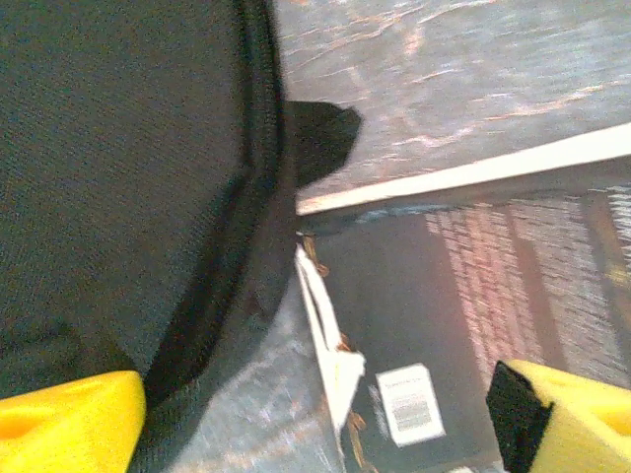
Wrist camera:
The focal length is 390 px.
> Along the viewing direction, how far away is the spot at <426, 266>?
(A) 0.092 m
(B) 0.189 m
B
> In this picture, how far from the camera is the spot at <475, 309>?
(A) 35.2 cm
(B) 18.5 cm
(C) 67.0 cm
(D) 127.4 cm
B
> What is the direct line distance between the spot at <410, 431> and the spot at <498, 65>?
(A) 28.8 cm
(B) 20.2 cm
B
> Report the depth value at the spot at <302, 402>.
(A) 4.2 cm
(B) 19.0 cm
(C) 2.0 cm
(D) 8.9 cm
B
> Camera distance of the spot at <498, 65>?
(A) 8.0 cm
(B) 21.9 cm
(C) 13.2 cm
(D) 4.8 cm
B
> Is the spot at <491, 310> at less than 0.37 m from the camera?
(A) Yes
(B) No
A
